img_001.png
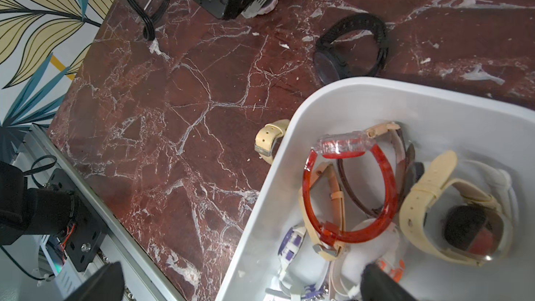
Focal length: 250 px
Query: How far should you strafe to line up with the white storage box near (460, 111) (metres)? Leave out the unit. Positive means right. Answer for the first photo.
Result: 0.140
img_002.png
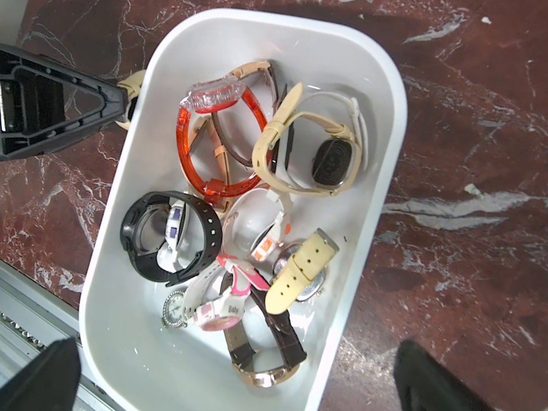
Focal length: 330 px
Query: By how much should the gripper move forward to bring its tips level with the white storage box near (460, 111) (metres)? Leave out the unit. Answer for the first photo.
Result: 0.084
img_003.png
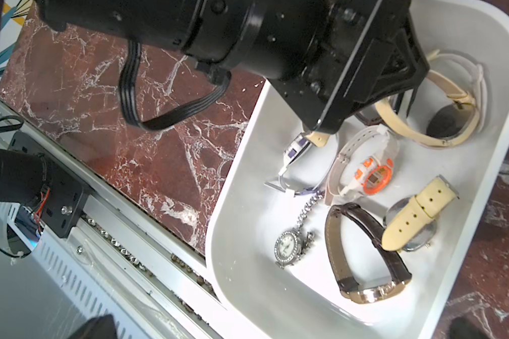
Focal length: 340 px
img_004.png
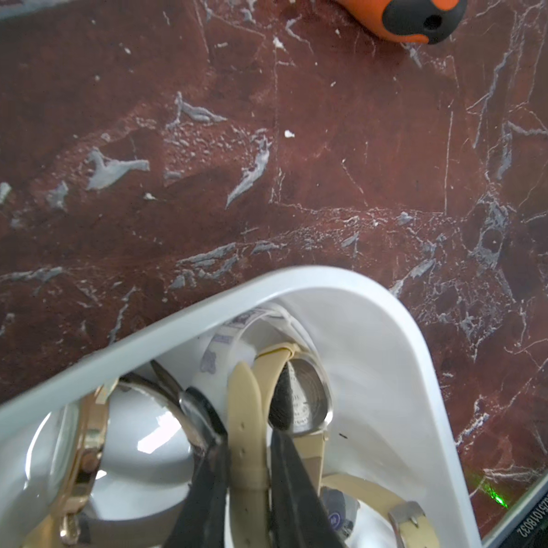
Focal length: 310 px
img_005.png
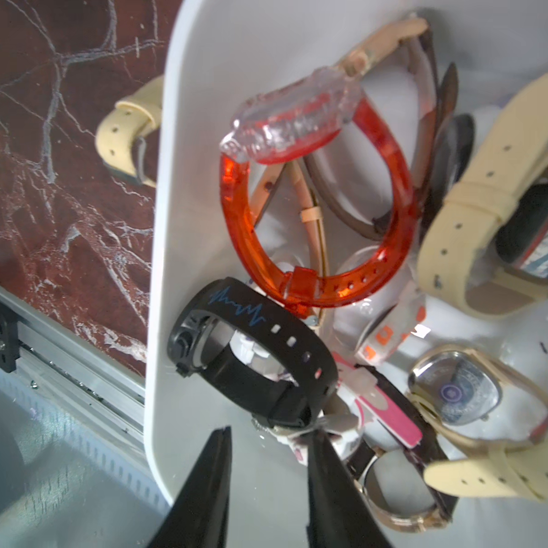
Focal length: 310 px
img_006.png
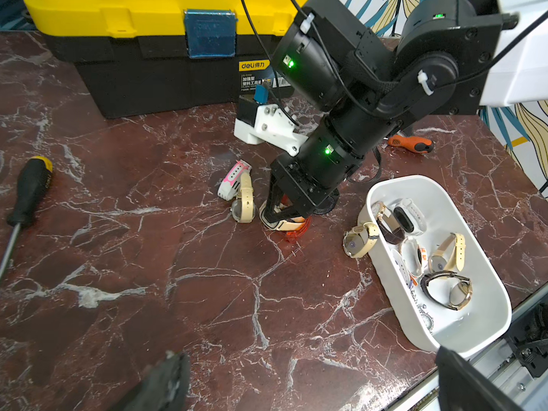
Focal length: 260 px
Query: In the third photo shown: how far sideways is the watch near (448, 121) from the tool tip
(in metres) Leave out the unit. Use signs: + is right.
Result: 0.127
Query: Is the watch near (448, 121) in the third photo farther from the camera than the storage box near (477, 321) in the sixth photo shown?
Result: No.
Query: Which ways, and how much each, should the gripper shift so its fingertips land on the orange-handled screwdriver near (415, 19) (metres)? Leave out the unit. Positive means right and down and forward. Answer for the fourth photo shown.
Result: [0.082, -0.125, 0.125]
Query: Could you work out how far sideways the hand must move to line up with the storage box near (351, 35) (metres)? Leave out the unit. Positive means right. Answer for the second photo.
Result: 0.063
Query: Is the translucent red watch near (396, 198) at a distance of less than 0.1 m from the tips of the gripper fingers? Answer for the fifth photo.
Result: Yes.
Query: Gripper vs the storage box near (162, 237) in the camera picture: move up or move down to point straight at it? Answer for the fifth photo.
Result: up
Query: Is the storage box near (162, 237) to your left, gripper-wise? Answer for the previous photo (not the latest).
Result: Yes.
